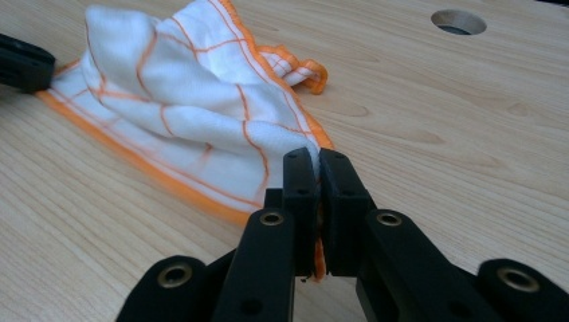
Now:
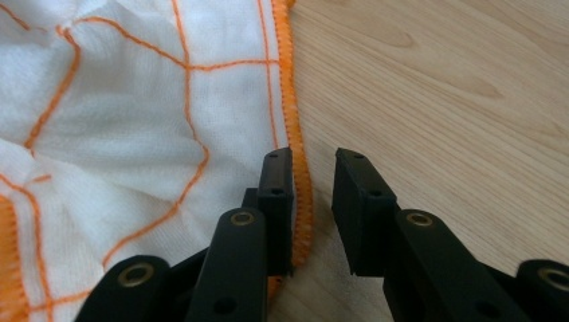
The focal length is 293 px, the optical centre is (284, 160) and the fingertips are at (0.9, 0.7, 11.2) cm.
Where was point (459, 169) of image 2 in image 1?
[413, 199]
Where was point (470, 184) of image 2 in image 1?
[423, 210]
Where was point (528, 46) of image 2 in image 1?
[462, 103]
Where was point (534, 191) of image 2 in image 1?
[480, 210]
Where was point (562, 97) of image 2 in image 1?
[496, 136]
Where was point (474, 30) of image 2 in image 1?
[417, 97]
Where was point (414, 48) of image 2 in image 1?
[369, 116]
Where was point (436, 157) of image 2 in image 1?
[393, 192]
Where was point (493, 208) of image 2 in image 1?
[444, 227]
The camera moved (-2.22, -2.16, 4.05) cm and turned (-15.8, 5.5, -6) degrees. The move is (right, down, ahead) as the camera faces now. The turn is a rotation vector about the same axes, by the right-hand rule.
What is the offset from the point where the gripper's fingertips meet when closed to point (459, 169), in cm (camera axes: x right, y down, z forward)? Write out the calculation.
Same point in image 1: (413, 199)
Lens distortion: small
Without the rotation = (413, 199) rotated by (15.8, -5.5, 6) degrees = (380, 129)
Shift in x = 380 - 459 = -79 px
Pixels from centre = 380 - 284 = 96 px
Depth = (focal length × move right - pixels from centre × move ahead) / shift = (293 × (-2.22) - 96 × 4.05) / (-79) = (-650.46 - 388.8) / (-79) = -1039.26 / (-79) = 13.2 cm
Right of the camera = (x - centre x) × depth / focal length = (459 - 284) × 13.2 / 293 = 7.9 cm
Down from the camera = (y - centre y) × depth / focal length = (169 - 160) × 13.2 / 293 = 0.4 cm
From the fingertips = (right, down, depth) - fingertips = (7.9, 0.4, 13.2) - (0.9, 0.7, 11.2) = (7.0, -0.3, 2.0) cm
Is that point where the fingertips would close? no
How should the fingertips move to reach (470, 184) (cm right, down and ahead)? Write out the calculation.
Same point in image 1: (423, 210)
Lens distortion: small
Without the rotation = (423, 210) rotated by (15.8, -5.5, 6) degrees = (387, 140)
Shift in x = 387 - 470 = -83 px
Pixels from centre = 387 - 284 = 103 px
Depth = (focal length × move right - pixels from centre × move ahead) / shift = (293 × (-2.22) - 103 × 4.05) / (-83) = (-650.46 - 417.15) / (-83) = -1067.61 / (-83) = 12.9 cm
Right of the camera = (x - centre x) × depth / focal length = (470 - 284) × 12.9 / 293 = 8.2 cm
Down from the camera = (y - centre y) × depth / focal length = (184 - 160) × 12.9 / 293 = 1.1 cm
From the fingertips = (right, down, depth) - fingertips = (8.2, 1.1, 12.9) - (0.9, 0.7, 11.2) = (7.3, 0.4, 1.7) cm
Is that point where the fingertips would close? no
